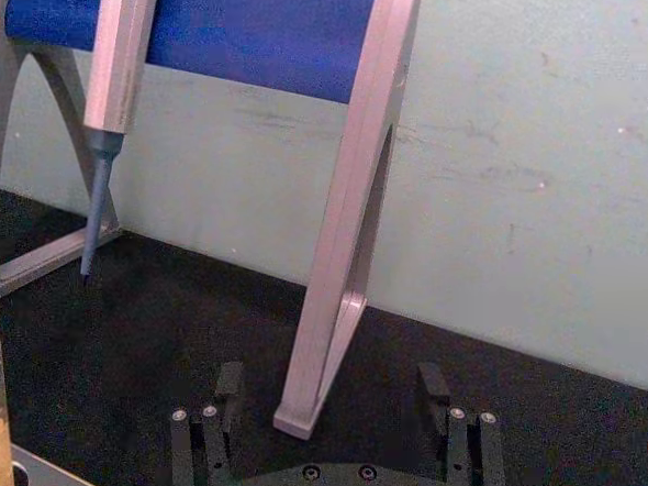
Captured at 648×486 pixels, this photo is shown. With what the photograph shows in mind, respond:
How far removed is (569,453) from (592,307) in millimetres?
127

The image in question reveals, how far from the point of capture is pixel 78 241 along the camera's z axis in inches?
16.77

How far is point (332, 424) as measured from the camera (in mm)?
297

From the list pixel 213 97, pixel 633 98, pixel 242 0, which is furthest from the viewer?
pixel 213 97

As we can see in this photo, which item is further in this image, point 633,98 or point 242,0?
point 633,98

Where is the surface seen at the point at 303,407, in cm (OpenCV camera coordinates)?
(-1.3, 10.5, 27.7)

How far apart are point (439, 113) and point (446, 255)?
4.88 inches

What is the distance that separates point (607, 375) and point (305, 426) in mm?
286

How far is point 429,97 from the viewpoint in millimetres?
345

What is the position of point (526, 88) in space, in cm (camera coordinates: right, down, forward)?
(15.1, -11.5, 32.4)

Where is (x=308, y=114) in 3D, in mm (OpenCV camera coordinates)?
(-14, -114, 384)

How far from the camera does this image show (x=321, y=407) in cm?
29.9

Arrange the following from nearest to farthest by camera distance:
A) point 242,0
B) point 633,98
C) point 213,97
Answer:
point 242,0
point 633,98
point 213,97

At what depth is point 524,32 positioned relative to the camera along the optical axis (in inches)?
12.23

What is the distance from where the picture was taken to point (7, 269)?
36.5 centimetres

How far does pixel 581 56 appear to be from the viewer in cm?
30.7

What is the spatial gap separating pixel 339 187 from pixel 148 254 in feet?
0.934

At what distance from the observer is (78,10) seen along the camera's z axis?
0.276m

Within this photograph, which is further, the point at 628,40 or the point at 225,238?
the point at 225,238

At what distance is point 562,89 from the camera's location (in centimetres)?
31.8

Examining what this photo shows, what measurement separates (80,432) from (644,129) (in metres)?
0.432

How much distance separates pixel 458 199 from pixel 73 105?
0.346 m

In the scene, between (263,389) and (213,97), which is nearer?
(263,389)
